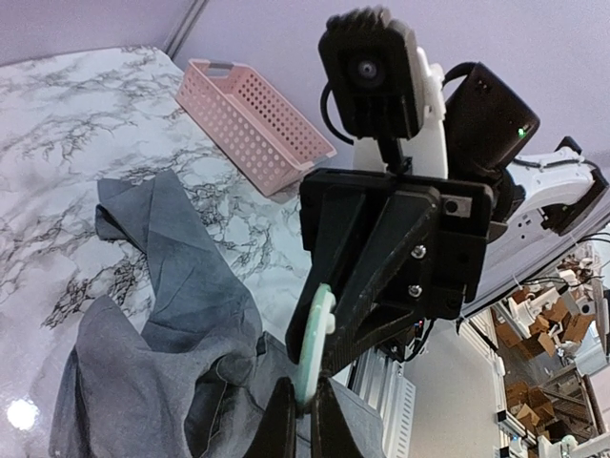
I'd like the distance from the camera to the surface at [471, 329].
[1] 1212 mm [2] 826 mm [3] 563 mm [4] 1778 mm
2
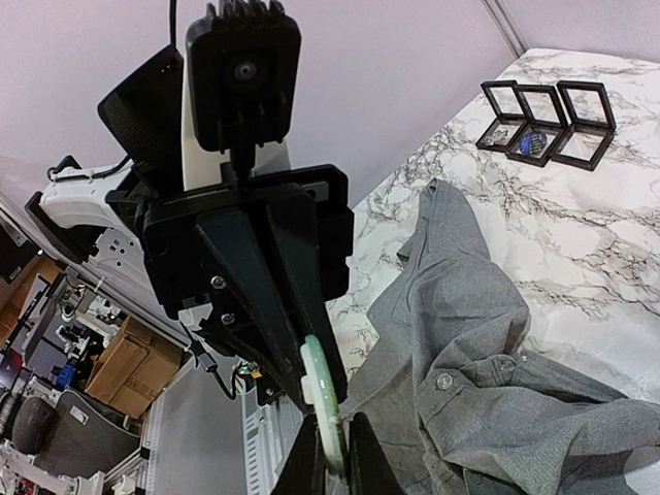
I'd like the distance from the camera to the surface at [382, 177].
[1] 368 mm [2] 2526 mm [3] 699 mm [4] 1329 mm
3
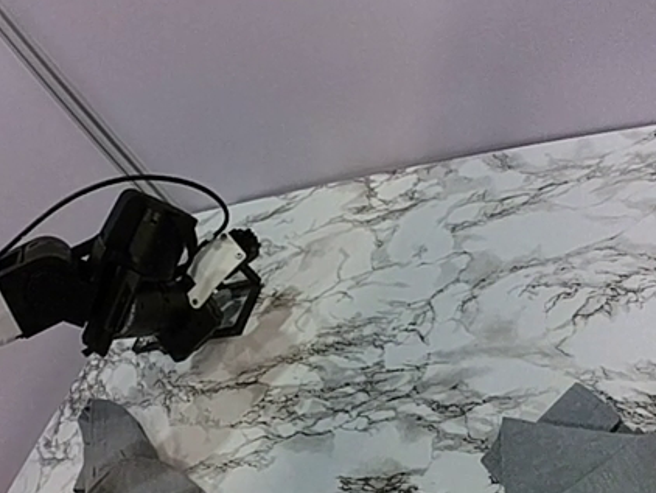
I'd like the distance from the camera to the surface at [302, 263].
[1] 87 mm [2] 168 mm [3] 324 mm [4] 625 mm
4
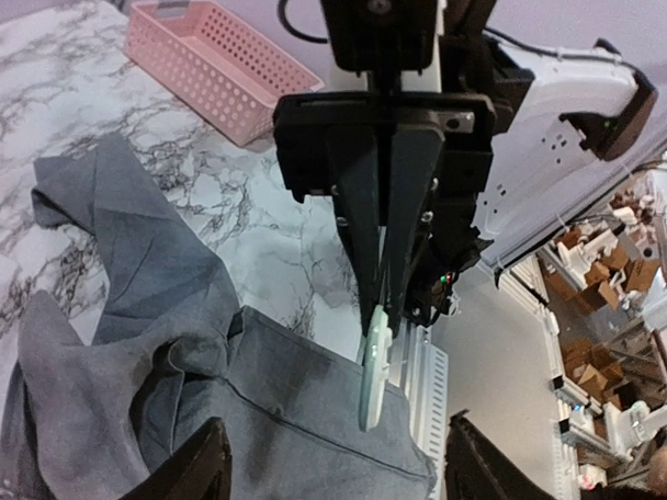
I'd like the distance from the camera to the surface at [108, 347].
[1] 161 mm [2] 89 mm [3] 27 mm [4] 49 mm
1
